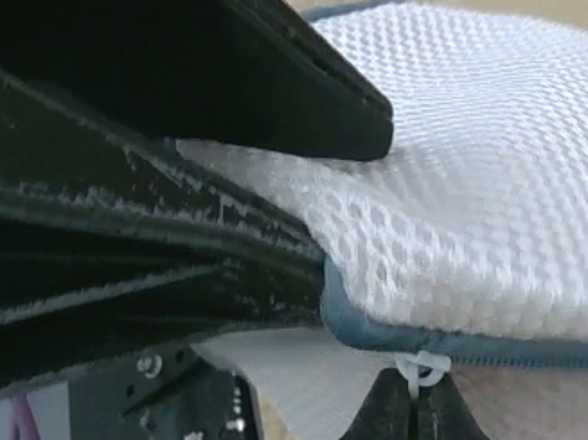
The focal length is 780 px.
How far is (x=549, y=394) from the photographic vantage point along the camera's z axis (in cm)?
13.5

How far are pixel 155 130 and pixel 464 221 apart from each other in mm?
61

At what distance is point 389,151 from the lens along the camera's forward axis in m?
0.151

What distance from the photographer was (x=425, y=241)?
0.126 meters

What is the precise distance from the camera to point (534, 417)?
0.447ft

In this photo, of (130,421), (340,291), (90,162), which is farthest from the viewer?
(130,421)

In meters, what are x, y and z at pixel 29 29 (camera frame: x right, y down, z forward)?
(-0.042, -0.030, 0.137)

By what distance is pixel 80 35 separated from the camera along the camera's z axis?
13.7 centimetres

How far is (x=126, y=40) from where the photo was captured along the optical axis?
13.6 cm

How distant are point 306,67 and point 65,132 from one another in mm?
52

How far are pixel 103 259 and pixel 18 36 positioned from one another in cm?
4.6

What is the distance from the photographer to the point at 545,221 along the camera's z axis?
0.443 ft

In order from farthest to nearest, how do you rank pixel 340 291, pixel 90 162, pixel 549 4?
pixel 549 4 → pixel 340 291 → pixel 90 162

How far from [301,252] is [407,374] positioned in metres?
0.029

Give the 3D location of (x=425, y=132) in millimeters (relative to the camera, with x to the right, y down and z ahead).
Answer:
(27, -18, 156)

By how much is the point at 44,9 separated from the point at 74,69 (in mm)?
13

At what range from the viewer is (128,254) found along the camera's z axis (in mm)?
113

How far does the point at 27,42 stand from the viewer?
13.9cm

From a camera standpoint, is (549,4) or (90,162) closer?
(90,162)

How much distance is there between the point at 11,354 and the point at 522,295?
0.269ft

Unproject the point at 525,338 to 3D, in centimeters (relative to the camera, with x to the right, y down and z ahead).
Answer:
(3.9, 2.0, 12.5)

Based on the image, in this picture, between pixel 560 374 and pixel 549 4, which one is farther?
pixel 549 4

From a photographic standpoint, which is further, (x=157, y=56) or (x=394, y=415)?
(x=157, y=56)
